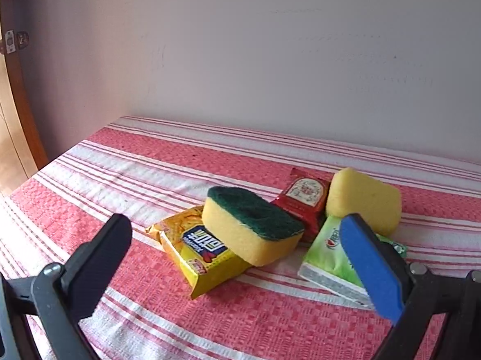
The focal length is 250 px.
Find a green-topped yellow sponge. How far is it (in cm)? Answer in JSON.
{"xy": [250, 225], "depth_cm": 14.7}
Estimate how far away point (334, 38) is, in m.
0.286
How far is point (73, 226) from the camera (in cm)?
19.2
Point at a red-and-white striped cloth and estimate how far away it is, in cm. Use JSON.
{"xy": [266, 332], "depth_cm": 12.0}
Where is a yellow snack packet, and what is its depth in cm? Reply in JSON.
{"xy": [205, 260], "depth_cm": 15.2}
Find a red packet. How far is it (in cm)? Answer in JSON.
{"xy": [302, 199], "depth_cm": 19.5}
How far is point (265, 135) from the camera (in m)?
0.353
